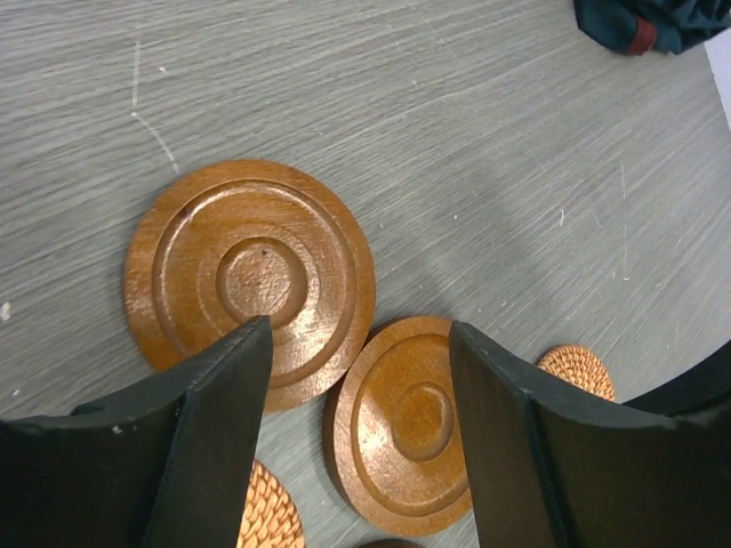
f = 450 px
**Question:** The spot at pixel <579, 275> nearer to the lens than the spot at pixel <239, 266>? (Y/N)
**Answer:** N.

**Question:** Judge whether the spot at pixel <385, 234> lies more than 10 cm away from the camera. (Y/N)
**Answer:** Y.

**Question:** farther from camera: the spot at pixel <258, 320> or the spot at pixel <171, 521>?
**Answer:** spot at pixel <258, 320>

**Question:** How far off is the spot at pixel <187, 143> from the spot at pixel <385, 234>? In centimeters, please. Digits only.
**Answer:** 10.5

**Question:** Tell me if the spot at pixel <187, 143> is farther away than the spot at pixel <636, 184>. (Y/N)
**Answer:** N.

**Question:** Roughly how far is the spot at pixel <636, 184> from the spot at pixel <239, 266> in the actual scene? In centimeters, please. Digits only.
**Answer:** 34.7

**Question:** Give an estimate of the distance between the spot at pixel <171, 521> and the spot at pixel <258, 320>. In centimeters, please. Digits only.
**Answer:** 6.9

